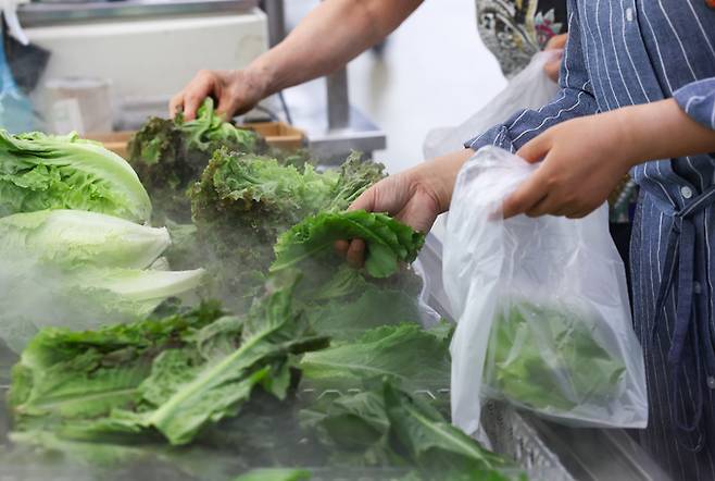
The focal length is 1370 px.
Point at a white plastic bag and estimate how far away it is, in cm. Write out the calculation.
Pixel: (537, 308)
Edge pixels: (467, 162), (593, 426)
Size in pixels = √((593 − 467)² + (426 − 162)²) = 293 px
Physical size ≈ 32.0 cm
Distance from the camera = focal length × physical size / size in pixels = 1370 × 32.0 / 293 = 149.6 cm
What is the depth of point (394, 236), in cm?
165.1
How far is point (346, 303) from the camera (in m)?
1.682
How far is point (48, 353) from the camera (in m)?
1.448
